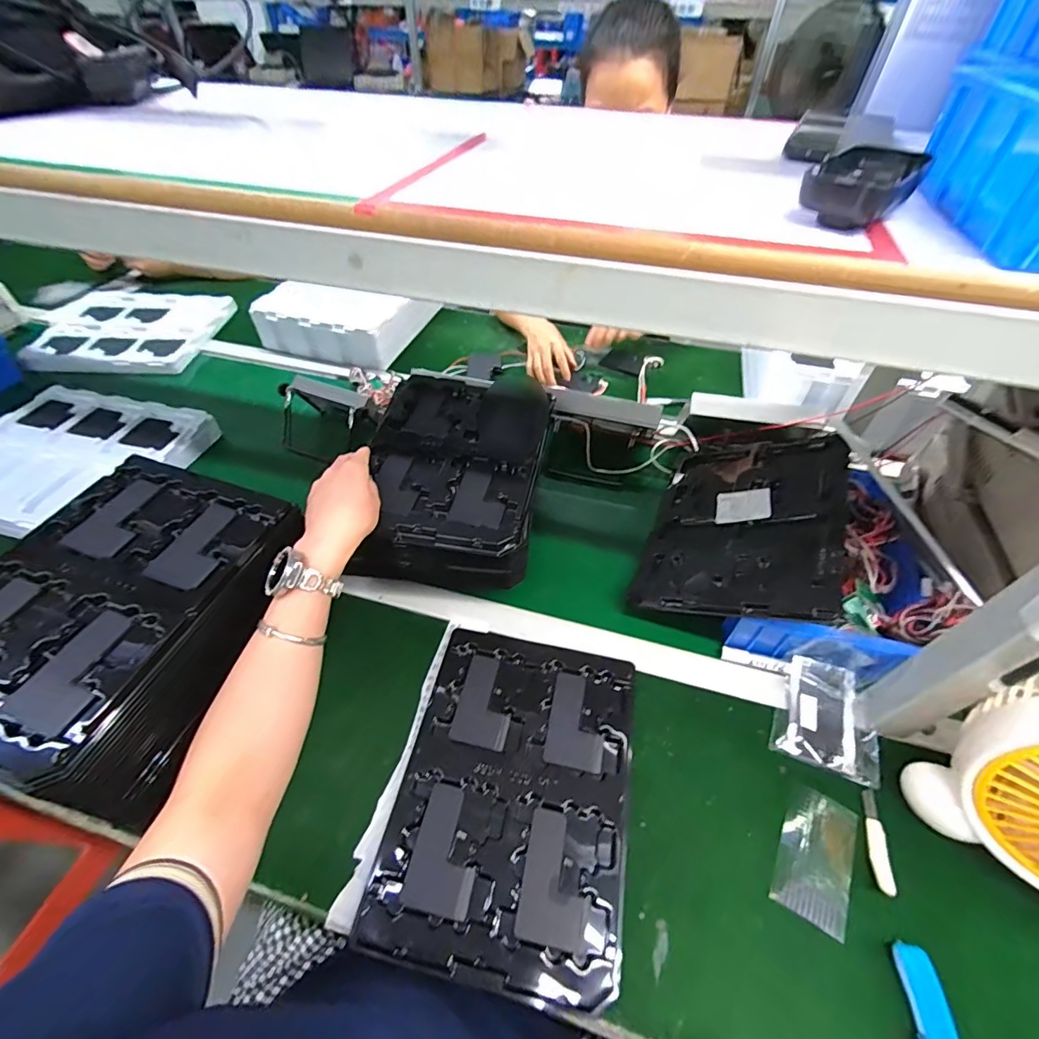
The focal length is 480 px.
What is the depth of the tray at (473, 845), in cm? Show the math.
Edge pixels: (556, 648), (480, 991)
Actual size ≈ 34.6 cm
Size in the image = sqrt((556 - 480)^2 + (991 - 648)^2) = 351 px
Depth = focal length * actual size / size in the image = 480 * 34.6 / 351 = 47.3 cm
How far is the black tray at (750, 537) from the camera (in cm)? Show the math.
Edge pixels: (626, 590), (842, 589)
Actual size ≈ 26.8 cm
Size in the image = sqrt((842 - 626)^2 + (590 - 589)^2) = 216 px
Depth = focal length * actual size / size in the image = 480 * 26.8 / 216 = 59.6 cm
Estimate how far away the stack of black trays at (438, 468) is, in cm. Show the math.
Edge pixels: (473, 381), (439, 587)
Actual size ≈ 26.7 cm
Size in the image = sqrt((473 - 439)^2 + (587 - 381)^2) = 209 px
Depth = focal length * actual size / size in the image = 480 * 26.7 / 209 = 61.3 cm
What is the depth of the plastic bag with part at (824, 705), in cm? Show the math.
Edge pixels: (826, 640), (827, 771)
Actual size ≈ 13.7 cm
Size in the image = sqrt((827 - 826)^2 + (771 - 640)^2) = 131 px
Depth = focal length * actual size / size in the image = 480 * 13.7 / 131 = 50.2 cm
